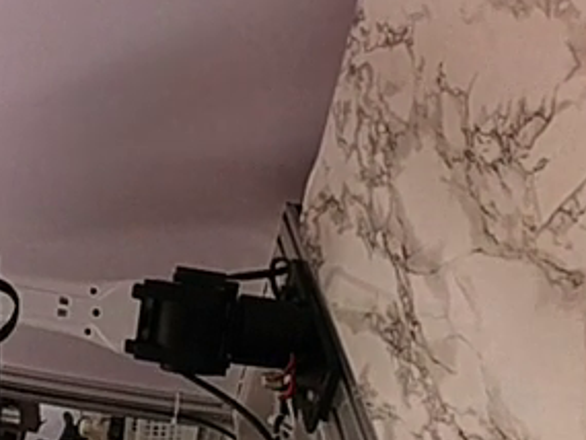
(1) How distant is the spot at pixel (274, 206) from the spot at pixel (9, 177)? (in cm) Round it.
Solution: 30 cm.
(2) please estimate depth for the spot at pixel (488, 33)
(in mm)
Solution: 382 mm.
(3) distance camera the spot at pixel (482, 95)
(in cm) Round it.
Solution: 38 cm.
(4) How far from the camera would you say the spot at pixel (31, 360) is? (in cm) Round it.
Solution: 84 cm.
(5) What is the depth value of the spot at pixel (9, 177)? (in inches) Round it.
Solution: 29 in.
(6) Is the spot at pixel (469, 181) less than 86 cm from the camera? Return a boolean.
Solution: True
